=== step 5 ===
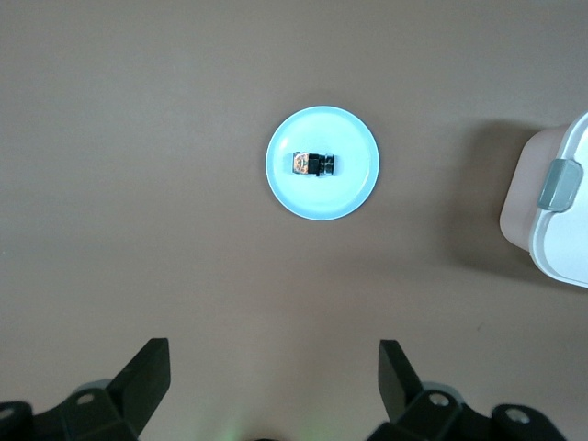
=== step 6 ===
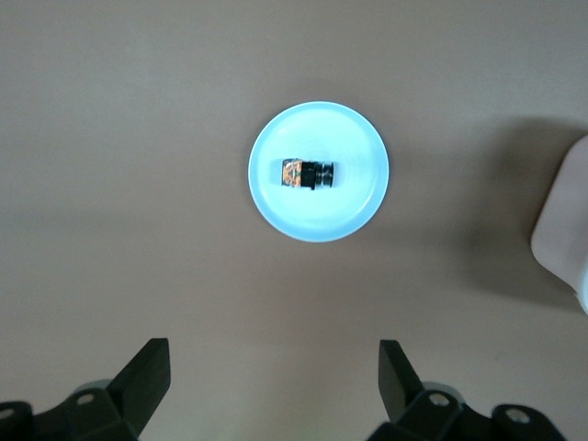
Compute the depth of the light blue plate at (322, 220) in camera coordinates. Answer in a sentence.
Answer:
The light blue plate at (322, 220) lies at roughly 19.7 in from the camera.
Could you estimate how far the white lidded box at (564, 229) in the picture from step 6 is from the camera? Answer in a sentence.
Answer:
From where the picture was taken, the white lidded box at (564, 229) in the picture from step 6 is about 16.9 in away.
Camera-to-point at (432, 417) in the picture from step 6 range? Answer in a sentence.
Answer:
The camera is separated from the point at (432, 417) in the picture from step 6 by 3.8 in.
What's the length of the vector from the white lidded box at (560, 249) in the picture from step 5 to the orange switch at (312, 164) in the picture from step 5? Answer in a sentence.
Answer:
The distance from the white lidded box at (560, 249) in the picture from step 5 to the orange switch at (312, 164) in the picture from step 5 is 14.2 in.
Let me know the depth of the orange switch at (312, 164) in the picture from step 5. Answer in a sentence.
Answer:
Looking through the camera, the orange switch at (312, 164) in the picture from step 5 is about 22.5 in away.
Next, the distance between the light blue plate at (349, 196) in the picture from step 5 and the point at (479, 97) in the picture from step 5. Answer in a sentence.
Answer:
distance from the light blue plate at (349, 196) in the picture from step 5 to the point at (479, 97) in the picture from step 5 is roughly 10.4 in
